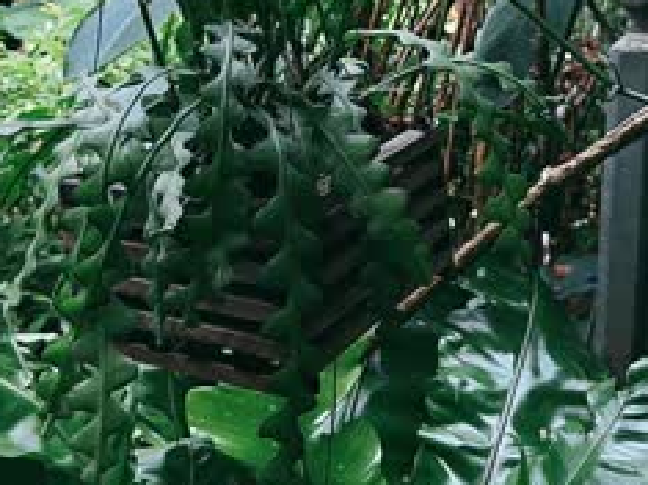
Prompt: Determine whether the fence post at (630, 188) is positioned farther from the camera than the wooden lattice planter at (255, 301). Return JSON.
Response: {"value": true}

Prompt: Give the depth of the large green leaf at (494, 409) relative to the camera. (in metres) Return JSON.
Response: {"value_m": 2.326}

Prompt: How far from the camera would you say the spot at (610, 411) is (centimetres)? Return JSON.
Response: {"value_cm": 227.2}

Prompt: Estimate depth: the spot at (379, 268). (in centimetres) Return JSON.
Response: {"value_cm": 181.4}

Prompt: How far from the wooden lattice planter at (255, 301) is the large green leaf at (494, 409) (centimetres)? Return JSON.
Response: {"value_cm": 56.3}

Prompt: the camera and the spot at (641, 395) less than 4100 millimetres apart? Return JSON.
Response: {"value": true}

